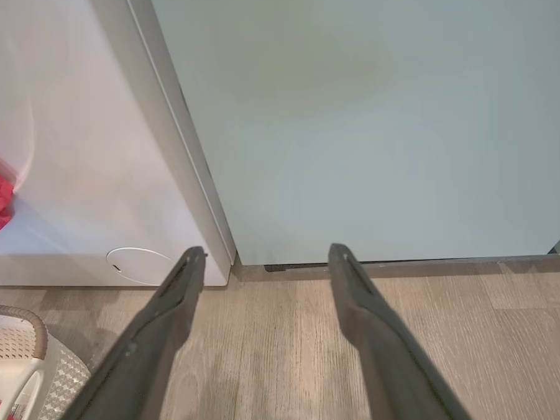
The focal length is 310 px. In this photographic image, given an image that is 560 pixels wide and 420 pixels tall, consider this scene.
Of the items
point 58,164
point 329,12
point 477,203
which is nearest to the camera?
point 329,12

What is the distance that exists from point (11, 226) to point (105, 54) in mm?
309

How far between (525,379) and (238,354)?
37.0cm

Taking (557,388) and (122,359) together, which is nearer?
(122,359)

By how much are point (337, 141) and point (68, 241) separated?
37.2cm

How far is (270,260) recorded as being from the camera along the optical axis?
418 millimetres

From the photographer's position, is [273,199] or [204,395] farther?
[204,395]

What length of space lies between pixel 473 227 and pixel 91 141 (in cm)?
41.8

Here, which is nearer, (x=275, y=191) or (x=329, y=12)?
(x=329, y=12)

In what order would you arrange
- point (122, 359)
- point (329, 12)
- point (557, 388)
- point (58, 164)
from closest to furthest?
point (122, 359)
point (329, 12)
point (58, 164)
point (557, 388)

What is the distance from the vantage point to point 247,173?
296mm

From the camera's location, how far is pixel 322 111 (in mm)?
247

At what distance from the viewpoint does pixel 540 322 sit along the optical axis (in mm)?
428

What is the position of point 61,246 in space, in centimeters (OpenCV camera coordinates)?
(-30.2, 5.1, 39.8)

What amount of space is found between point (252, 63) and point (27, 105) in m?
0.20

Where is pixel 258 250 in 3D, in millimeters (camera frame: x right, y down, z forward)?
(-29, 55, 401)

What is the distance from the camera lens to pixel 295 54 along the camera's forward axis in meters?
0.21

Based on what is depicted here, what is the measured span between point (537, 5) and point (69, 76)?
0.33 metres

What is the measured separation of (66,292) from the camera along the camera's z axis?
0.53 meters

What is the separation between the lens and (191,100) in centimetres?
23.7

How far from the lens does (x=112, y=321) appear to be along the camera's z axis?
482 mm

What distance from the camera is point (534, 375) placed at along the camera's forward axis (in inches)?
15.15

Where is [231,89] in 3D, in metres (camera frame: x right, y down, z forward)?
(-0.037, -0.093, 0.232)
